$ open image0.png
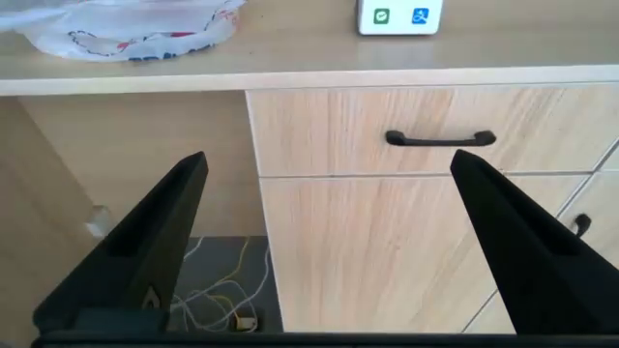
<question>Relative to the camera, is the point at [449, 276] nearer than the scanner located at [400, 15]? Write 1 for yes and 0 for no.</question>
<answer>0</answer>
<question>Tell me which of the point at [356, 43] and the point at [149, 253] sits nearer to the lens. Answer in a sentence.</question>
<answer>Weighing the point at [356, 43] against the point at [149, 253] for camera distance, the nearer is the point at [149, 253].</answer>
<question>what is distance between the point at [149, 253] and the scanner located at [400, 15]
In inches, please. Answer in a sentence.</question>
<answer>The distance of the point at [149, 253] from the scanner located at [400, 15] is about 15.6 inches.</answer>
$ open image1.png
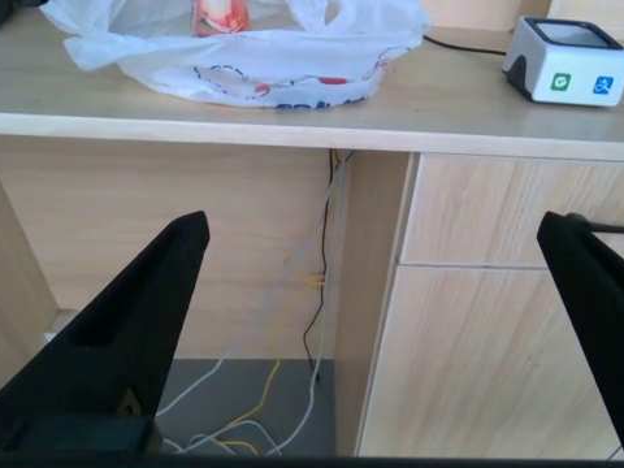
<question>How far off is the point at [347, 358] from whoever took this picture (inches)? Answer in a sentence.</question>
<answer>From where the picture was taken, the point at [347, 358] is about 33.0 inches away.</answer>
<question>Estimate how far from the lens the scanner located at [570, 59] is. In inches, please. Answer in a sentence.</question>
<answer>The distance from the camera to the scanner located at [570, 59] comes out to 16.1 inches.</answer>
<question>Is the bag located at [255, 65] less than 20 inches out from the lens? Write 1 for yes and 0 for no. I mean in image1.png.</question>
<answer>1</answer>
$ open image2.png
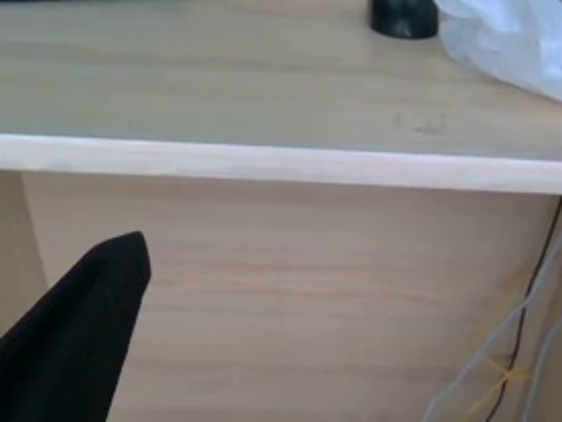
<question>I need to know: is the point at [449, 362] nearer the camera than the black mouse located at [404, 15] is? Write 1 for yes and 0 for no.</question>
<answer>0</answer>
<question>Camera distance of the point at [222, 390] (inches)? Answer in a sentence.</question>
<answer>The estimated depth of the point at [222, 390] from the camera is 42.9 inches.</answer>
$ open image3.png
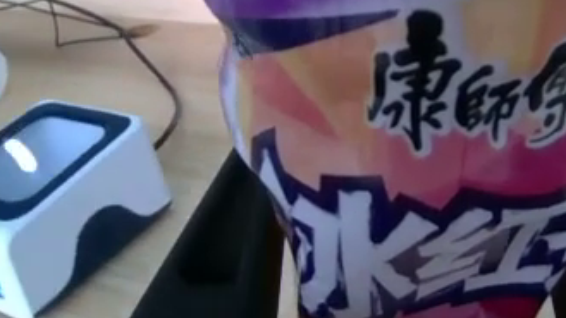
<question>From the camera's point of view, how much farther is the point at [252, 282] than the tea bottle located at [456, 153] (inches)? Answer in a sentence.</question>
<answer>Along the optical axis, the point at [252, 282] lies beyond the tea bottle located at [456, 153] by 0.9 inches.</answer>
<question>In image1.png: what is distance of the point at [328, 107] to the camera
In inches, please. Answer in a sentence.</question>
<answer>The point at [328, 107] has a depth from the camera of 15.7 inches.</answer>
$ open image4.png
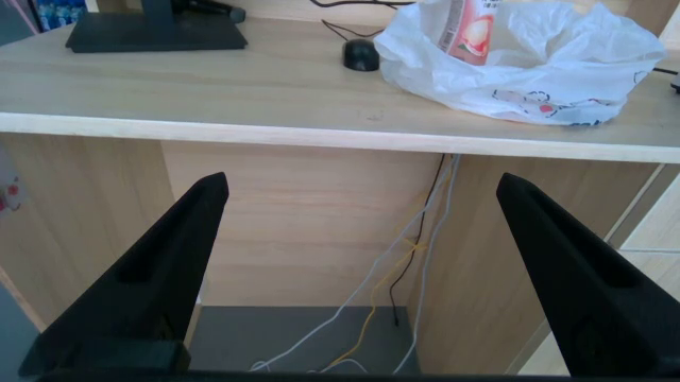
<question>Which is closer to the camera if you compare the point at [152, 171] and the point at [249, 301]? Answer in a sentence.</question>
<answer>Of the point at [152, 171] and the point at [249, 301], nearest the camera position is the point at [152, 171].</answer>
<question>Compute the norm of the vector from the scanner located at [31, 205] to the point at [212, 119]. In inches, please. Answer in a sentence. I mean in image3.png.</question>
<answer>In the real scene, the scanner located at [31, 205] and the point at [212, 119] are separated by 8.0 inches, point to point.</answer>
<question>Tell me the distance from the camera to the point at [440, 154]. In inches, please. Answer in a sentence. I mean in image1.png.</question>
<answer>The depth at the point at [440, 154] is 14.6 inches.</answer>
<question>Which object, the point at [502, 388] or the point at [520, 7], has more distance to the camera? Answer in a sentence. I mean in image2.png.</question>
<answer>Looking at the point at [502, 388] and the point at [520, 7], the one further back is the point at [502, 388].</answer>
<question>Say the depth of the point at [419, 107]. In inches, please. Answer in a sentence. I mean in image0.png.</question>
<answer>The depth at the point at [419, 107] is 14.2 inches.</answer>
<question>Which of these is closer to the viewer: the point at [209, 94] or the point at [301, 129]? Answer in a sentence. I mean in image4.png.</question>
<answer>Between the point at [209, 94] and the point at [301, 129], the one that comes first in depth is the point at [301, 129].</answer>
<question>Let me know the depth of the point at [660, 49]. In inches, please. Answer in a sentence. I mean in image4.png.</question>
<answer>The point at [660, 49] sits 16.3 inches from the camera.</answer>
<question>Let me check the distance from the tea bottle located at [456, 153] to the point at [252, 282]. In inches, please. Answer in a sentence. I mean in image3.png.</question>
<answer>The point at [252, 282] lies at a distance from the tea bottle located at [456, 153] of about 1.5 inches.</answer>
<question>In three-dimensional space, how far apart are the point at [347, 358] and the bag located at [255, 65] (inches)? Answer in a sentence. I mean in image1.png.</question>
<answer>In the real scene, the point at [347, 358] and the bag located at [255, 65] are separated by 24.4 inches, point to point.</answer>
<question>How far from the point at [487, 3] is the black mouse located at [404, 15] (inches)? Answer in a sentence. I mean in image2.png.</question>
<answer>The black mouse located at [404, 15] and the point at [487, 3] sit about 5.6 inches from each other.</answer>
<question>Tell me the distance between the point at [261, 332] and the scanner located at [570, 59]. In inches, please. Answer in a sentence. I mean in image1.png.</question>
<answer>Measured point to point, the point at [261, 332] and the scanner located at [570, 59] are 39.7 inches apart.</answer>
